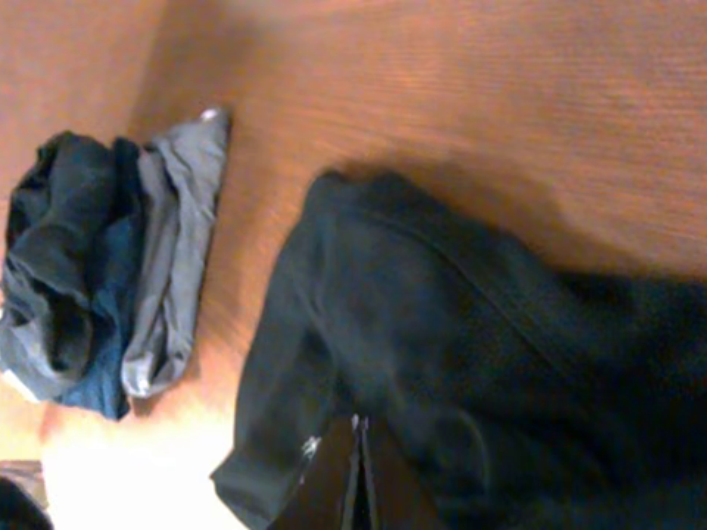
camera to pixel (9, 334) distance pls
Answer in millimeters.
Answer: 432
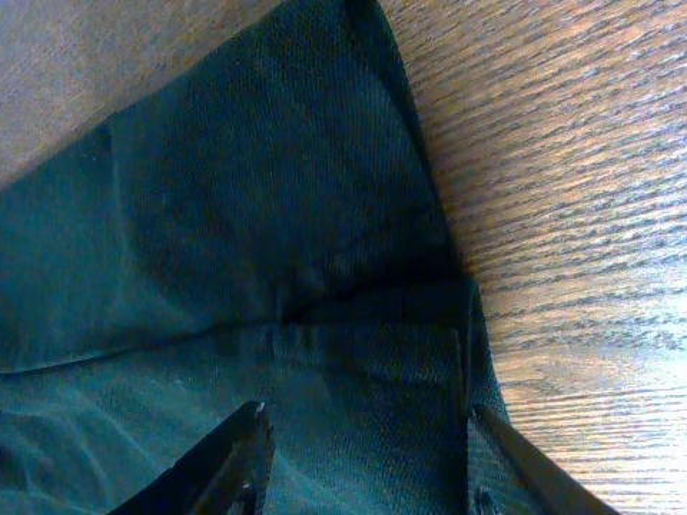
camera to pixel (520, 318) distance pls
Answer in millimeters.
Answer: 105
